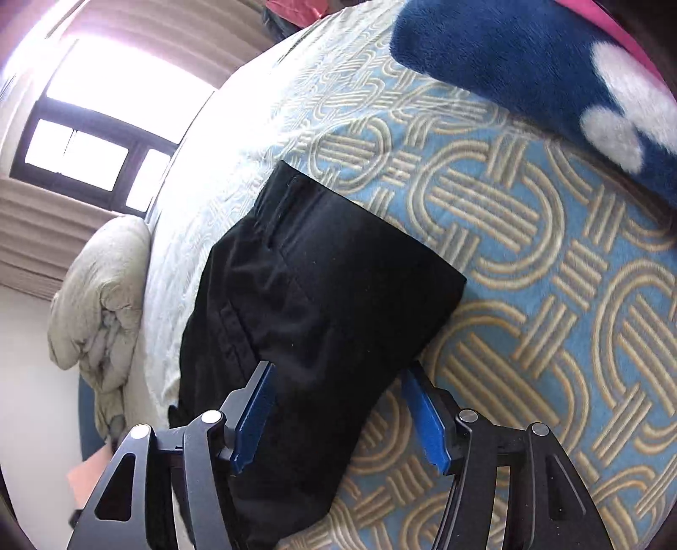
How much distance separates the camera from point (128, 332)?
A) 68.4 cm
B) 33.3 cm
A

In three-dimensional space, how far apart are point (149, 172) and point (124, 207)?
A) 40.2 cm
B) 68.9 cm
A

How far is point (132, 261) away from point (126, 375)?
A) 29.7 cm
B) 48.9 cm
B

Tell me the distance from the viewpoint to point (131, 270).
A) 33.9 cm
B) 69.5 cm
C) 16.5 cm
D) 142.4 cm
B

